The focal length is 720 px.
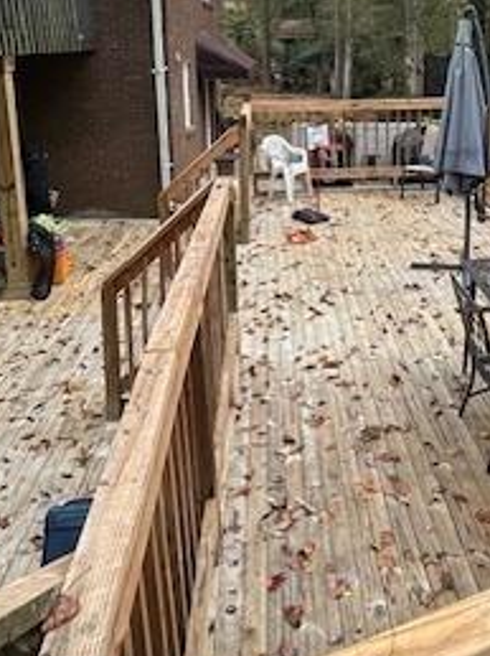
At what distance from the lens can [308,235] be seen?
7701mm

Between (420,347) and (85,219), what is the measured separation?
6.43 meters

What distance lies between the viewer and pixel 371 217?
8296mm

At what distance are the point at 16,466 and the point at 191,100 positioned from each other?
8.58m

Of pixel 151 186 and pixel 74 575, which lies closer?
pixel 74 575

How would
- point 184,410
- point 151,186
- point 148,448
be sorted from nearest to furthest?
point 148,448 → point 184,410 → point 151,186

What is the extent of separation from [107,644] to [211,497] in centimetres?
214

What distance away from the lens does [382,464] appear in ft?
12.2

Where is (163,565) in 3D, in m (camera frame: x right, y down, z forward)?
(-0.19, 0.58, 2.13)

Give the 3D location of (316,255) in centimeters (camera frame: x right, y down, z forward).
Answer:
(71, -74, 706)

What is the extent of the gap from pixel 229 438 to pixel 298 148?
658cm

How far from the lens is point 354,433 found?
3.98 metres

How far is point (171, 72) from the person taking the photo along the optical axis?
1012 centimetres

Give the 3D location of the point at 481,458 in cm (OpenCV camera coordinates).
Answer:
(117, 61, 366)

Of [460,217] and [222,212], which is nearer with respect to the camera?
[222,212]

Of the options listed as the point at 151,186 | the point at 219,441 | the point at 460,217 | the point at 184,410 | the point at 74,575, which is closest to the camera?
the point at 74,575

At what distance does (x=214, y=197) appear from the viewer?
4154mm

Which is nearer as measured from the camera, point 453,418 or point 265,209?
point 453,418

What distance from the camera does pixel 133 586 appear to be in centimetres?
149

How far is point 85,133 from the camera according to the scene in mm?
9895

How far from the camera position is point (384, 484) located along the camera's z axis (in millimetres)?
3557

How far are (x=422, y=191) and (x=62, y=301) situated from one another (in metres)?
4.84

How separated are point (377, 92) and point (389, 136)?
17.6 m
